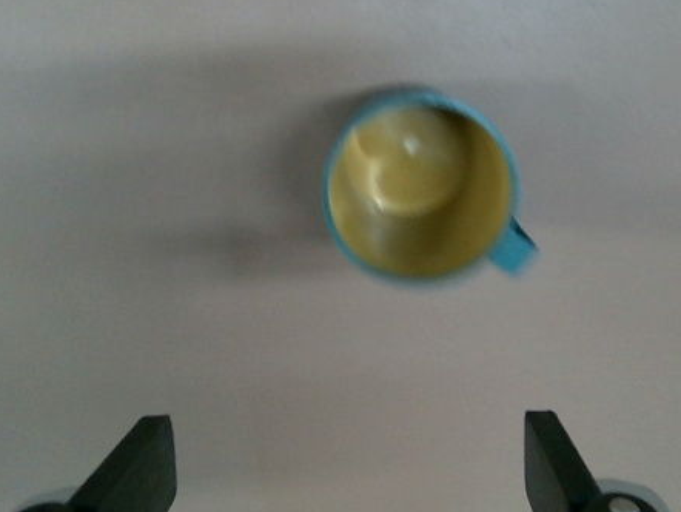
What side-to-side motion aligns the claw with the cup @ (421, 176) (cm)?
3.0 to the right
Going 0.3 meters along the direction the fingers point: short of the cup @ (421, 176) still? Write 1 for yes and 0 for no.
0
